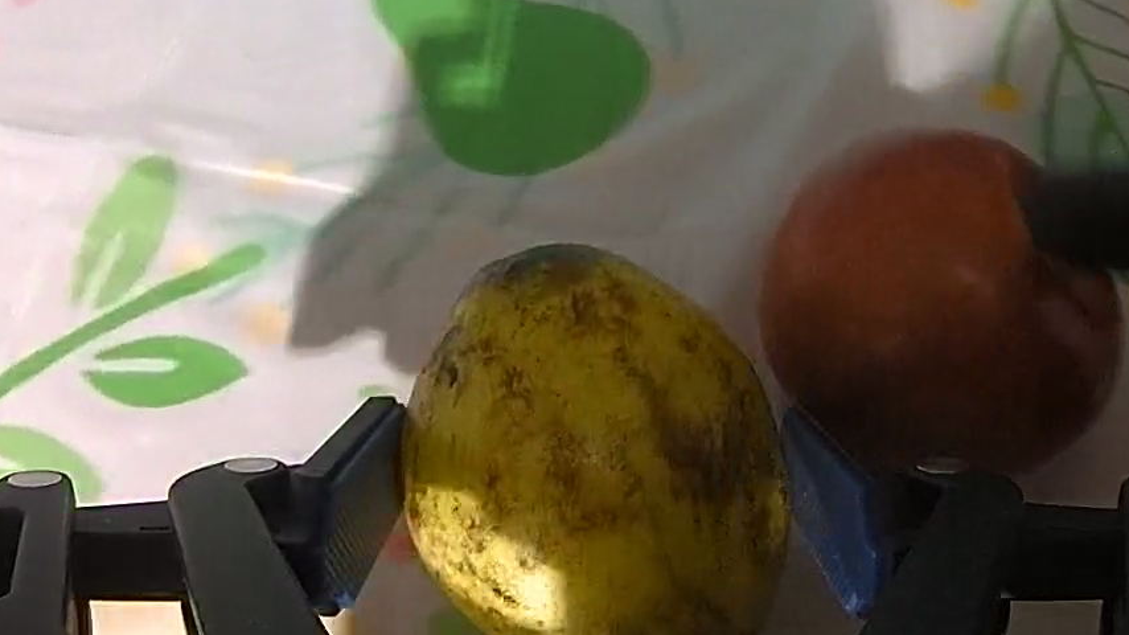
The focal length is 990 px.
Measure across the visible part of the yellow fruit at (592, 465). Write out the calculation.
Actual size ≈ 5.4 cm
Endpoints: (401, 465), (785, 465)
Size in the image = 785 - 401 = 384 px
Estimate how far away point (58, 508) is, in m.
0.085
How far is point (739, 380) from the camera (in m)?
0.135
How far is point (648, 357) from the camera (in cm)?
12.9
